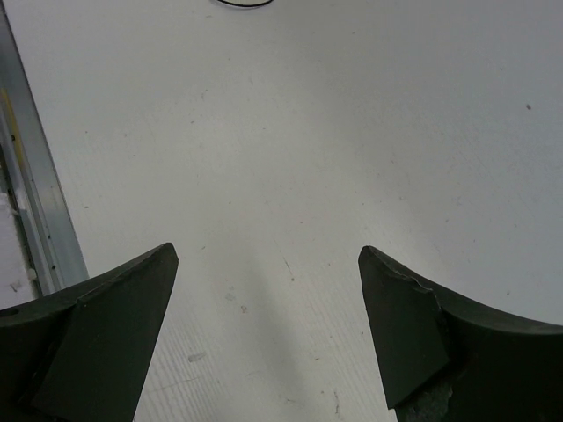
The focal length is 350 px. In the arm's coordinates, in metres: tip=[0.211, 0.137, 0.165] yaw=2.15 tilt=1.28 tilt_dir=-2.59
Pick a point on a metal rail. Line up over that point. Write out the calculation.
Metal rail: pixel (35, 202)
Where the gripper would land: (257, 304)
Error right in the image ~ -0.203 m
Error up in the image ~ 0.086 m
Image right, in the arm's axes = (cos(yaw), sin(yaw)) = (cos(2.15), sin(2.15)) = (-0.547, 0.837)
Image up, in the arm's axes = (-sin(yaw), cos(yaw)) = (-0.837, -0.547)
Move = error right * image right + error up * image up = -0.203 * (-0.547, 0.837) + 0.086 * (-0.837, -0.547) = (0.039, -0.217) m
Goal = tip + move = (0.211, 0.137) + (0.039, -0.217) = (0.250, -0.080) m
Distance to move = sqrt(0.039**2 + (-0.217)**2) = 0.220 m
Already lined up (within 0.02 m)? 0.220 >= 0.02, so no
